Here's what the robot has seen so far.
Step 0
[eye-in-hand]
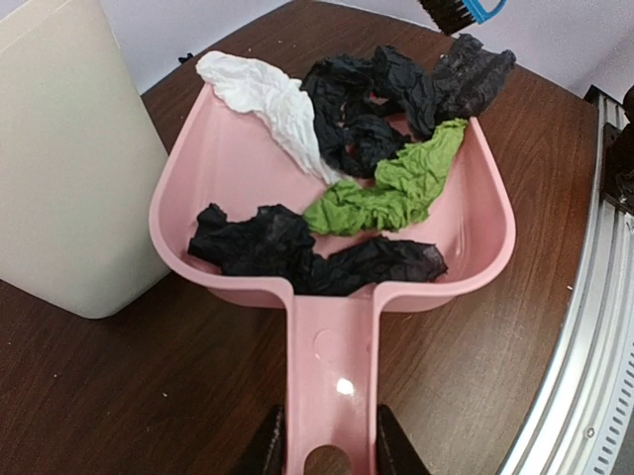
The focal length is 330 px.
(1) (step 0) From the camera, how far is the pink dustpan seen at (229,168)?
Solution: 14.9 cm.
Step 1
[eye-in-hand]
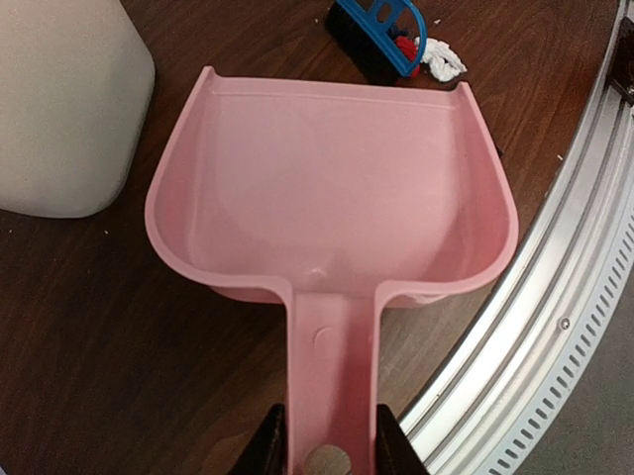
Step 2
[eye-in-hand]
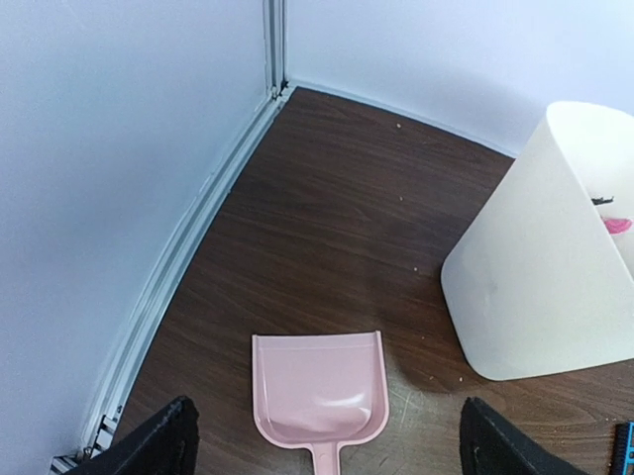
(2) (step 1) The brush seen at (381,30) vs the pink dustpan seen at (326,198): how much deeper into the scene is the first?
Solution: Looks like 9.6 cm.
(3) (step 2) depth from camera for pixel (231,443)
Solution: I'd estimate 31.2 cm.
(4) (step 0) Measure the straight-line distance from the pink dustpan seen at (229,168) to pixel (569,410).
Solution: Looks like 35.1 cm.
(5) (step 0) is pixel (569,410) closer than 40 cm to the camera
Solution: Yes.
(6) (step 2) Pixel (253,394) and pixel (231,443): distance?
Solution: I get 6.2 cm.
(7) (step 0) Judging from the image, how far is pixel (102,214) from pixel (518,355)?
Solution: roughly 37.2 cm
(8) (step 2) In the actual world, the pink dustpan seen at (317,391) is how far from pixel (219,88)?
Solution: Looks like 42.0 cm.
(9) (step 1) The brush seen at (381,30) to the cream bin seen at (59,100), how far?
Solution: roughly 24.7 cm
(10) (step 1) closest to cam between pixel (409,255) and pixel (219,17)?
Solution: Pixel (409,255) is closer.
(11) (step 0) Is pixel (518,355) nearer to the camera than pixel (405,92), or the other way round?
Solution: Pixel (405,92).
